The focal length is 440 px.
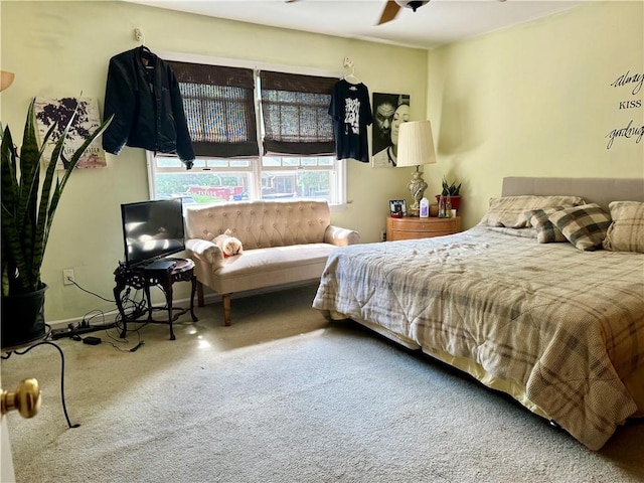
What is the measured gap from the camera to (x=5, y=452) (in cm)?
79

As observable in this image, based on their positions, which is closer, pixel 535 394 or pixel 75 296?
pixel 535 394

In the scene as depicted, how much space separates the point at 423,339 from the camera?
2490mm

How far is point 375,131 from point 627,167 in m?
2.38

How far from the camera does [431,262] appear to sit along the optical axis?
2.75 meters

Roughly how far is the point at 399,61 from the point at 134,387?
4.19 meters

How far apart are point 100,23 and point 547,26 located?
3731 mm

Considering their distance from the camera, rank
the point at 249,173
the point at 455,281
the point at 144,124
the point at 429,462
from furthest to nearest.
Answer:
the point at 249,173
the point at 144,124
the point at 455,281
the point at 429,462

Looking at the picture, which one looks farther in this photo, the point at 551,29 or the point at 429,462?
the point at 551,29

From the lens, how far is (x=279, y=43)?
4145 millimetres

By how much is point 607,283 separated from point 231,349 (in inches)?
89.0

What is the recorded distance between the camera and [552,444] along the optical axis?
6.26 ft

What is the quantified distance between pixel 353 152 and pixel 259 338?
2326 millimetres

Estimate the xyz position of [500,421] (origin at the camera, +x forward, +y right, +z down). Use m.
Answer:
(2.09, 0.85, 0.86)

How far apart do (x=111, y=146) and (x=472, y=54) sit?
360 centimetres

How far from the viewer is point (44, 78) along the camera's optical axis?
3.17 m

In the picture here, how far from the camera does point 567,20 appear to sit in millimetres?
3732

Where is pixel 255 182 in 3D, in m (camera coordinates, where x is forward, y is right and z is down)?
(4.24, -0.65, -0.57)

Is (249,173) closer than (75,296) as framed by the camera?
No

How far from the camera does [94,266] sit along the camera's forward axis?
350cm

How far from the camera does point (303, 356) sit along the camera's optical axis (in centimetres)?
286

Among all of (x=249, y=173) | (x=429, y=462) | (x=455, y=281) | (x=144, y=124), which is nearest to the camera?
(x=429, y=462)

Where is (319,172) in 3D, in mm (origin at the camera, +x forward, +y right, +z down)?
(4707, -27, -741)
